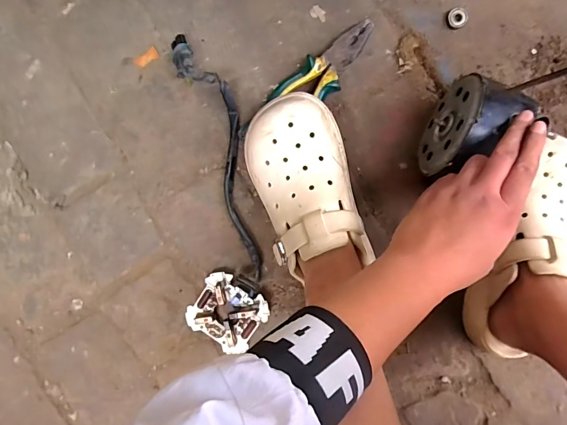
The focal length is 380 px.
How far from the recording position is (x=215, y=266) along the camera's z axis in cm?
48.2

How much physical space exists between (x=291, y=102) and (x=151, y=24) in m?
0.215

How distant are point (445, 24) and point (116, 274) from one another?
497 mm

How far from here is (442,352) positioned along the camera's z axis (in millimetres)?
478

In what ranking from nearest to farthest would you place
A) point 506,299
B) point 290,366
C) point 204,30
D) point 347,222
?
point 290,366 → point 347,222 → point 506,299 → point 204,30

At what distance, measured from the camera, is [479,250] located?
309 mm

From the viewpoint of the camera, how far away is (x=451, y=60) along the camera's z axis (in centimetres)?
43.9

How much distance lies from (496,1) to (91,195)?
1.735ft

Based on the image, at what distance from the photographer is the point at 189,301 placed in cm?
48.7

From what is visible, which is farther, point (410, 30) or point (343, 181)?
point (410, 30)

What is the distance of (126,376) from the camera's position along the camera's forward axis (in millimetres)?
503

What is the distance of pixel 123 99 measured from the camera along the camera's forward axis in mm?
458

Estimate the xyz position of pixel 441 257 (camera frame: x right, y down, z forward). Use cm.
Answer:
(12.3, 3.5, 29.6)

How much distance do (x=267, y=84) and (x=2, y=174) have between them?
0.346 m

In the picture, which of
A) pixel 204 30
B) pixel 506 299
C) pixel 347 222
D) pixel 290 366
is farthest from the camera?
pixel 204 30

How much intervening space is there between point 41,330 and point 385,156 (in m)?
0.498

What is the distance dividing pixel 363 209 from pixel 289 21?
0.779ft

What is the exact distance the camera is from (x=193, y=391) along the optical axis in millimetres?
196

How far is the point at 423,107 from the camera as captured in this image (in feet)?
1.467

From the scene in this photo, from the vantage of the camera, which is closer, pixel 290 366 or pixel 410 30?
pixel 290 366

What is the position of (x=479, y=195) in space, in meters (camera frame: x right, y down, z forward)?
(0.160, -0.014, 0.312)

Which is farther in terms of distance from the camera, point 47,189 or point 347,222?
point 47,189

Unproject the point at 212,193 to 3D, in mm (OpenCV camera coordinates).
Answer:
(-87, -24, 471)
